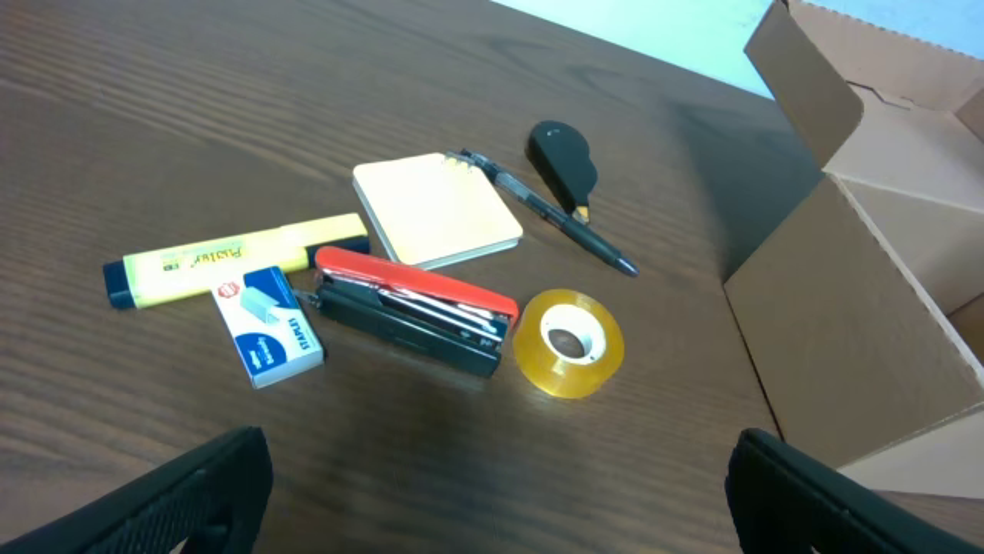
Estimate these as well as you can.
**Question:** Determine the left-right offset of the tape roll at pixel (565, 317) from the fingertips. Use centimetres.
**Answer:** Right 3.7cm.

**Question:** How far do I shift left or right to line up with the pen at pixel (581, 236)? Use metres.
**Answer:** Right 0.056m.

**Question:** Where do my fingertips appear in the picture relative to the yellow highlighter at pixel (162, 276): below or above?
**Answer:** Below.

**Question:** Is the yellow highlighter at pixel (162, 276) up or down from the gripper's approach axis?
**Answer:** Down.

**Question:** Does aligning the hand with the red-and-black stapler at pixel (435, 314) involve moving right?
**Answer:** No.

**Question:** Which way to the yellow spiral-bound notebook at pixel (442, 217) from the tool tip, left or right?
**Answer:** Left.

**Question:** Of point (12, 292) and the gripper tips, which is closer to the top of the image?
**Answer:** Point (12, 292).

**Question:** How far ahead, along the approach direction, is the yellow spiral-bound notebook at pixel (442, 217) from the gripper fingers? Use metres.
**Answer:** 0.208m.

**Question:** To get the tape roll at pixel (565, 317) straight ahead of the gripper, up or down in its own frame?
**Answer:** Down.

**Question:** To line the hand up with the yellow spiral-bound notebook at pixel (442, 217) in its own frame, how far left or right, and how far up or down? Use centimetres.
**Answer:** Left 3.1cm, down 2.6cm.

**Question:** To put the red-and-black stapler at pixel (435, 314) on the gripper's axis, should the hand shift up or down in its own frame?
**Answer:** Down.

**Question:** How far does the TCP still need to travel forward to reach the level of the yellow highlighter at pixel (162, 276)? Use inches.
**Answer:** 5.0in.

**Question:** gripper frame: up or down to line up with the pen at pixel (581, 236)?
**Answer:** Down.

